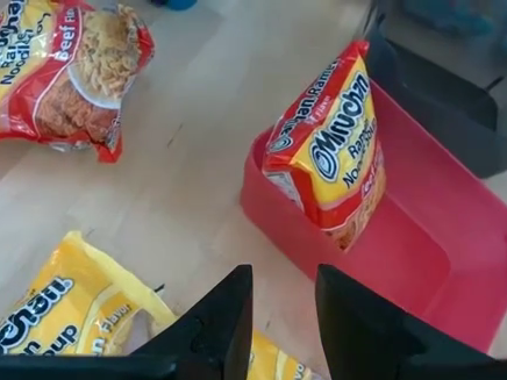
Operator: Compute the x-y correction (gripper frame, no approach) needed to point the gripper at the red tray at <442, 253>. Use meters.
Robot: Shift 0.15 m to the right and 0.09 m down.
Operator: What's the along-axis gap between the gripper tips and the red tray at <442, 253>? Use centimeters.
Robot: Still 19 cm.
